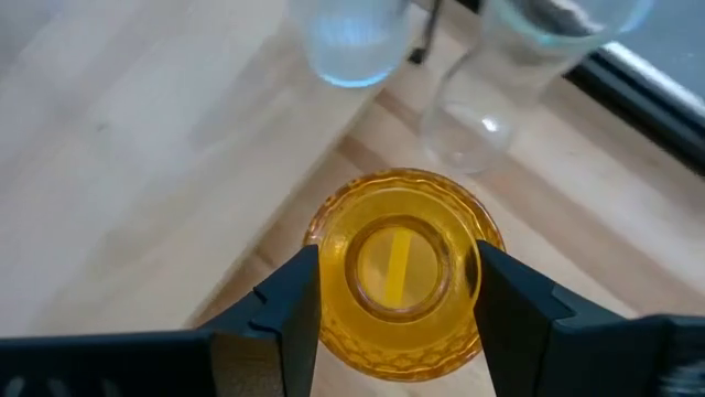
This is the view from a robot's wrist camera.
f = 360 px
Given the surface at (535, 128) and the surface at (349, 81), the farther one from the lens is the surface at (535, 128).
Given the surface at (527, 67) and the surface at (195, 212), the farther one from the lens is the surface at (195, 212).
From the lens, the surface at (280, 141) is about 21cm away.
The z-distance from the camera to the surface at (10, 161) is 22cm.
The surface at (388, 76) appears at a camera distance of 21cm.
